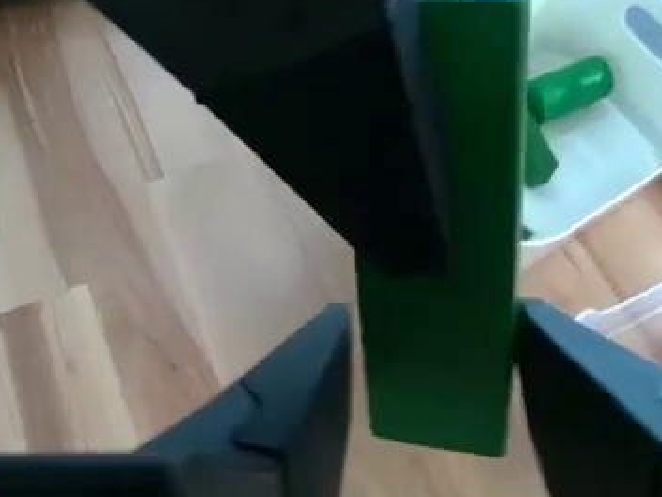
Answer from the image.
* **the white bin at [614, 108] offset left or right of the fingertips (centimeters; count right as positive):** 15.4
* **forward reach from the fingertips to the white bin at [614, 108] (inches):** 13.1
